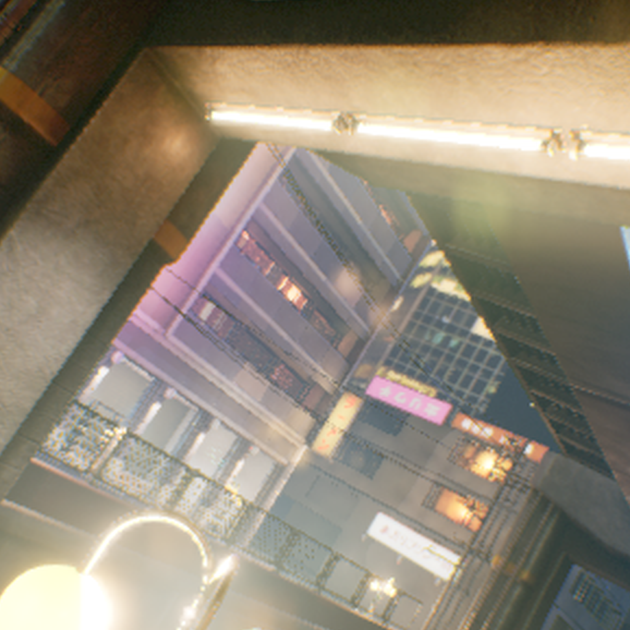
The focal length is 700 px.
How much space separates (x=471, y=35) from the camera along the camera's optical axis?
18.6 ft

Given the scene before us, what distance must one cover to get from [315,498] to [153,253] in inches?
1418

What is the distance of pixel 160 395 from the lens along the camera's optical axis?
2675 centimetres

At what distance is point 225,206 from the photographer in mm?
26802

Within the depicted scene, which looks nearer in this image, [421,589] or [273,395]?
[273,395]

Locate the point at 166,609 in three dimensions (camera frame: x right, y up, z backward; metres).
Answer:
(-3.18, -6.33, -14.37)

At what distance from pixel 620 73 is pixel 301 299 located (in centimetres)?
2917

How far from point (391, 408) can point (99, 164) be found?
37.2 m

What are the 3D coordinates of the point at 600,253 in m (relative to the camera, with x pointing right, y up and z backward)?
(3.96, 0.80, -9.78)

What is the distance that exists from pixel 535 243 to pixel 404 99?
4.62 metres

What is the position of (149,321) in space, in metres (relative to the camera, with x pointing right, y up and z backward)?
(-6.00, -0.35, -25.35)

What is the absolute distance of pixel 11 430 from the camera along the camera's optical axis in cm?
852

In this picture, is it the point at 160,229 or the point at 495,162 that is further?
the point at 160,229

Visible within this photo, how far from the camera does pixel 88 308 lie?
350 inches

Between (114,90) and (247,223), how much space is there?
20.7 m

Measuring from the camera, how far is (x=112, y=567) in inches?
521

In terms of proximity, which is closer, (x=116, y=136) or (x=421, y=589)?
(x=116, y=136)

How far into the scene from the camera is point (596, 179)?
241 inches

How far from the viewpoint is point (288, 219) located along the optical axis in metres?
29.0

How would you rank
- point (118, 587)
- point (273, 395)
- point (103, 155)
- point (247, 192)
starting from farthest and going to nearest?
point (273, 395) → point (247, 192) → point (118, 587) → point (103, 155)

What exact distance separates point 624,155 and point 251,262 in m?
25.4

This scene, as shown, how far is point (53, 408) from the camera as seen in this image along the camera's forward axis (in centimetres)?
929

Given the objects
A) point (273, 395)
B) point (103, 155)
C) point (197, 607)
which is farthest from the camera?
point (273, 395)
